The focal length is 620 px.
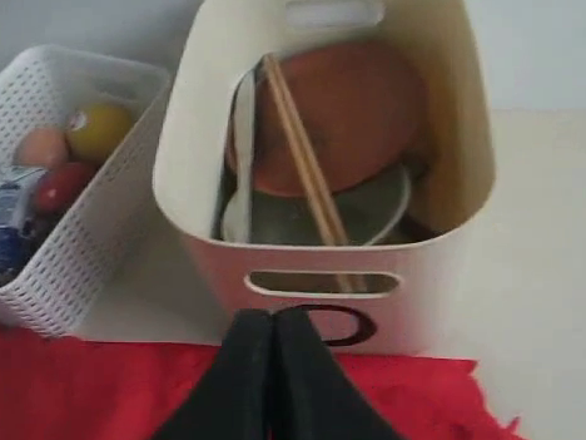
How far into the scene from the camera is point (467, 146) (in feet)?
1.19

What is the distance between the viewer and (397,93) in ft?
1.39

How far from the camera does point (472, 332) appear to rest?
0.41 metres

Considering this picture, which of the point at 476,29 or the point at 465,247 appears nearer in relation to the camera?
the point at 465,247

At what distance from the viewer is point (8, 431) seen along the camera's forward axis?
396 millimetres

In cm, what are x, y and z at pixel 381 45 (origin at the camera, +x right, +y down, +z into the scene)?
(6.6, -13.0, 45.8)

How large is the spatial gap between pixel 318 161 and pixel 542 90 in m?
0.22

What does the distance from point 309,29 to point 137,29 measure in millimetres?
147

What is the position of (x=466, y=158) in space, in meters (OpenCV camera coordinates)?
(0.101, -0.036, 0.365)

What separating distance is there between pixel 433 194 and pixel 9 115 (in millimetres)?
345

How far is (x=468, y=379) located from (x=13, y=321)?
0.29 metres

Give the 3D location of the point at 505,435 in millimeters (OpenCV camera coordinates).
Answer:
(118, 119, 359)

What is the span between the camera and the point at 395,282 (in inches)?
12.91

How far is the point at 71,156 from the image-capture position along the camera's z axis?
51.2cm

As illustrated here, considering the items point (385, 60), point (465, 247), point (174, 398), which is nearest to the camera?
point (465, 247)

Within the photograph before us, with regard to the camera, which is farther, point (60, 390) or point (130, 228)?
point (130, 228)

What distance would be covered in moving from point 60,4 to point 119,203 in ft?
0.61

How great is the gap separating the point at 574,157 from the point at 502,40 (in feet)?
0.35

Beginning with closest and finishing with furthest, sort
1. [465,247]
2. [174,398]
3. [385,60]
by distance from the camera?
[465,247], [174,398], [385,60]

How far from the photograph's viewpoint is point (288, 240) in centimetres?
39.5

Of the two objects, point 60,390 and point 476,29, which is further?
point 476,29

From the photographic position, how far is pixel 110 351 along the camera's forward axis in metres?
0.41

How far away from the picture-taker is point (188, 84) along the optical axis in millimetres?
396
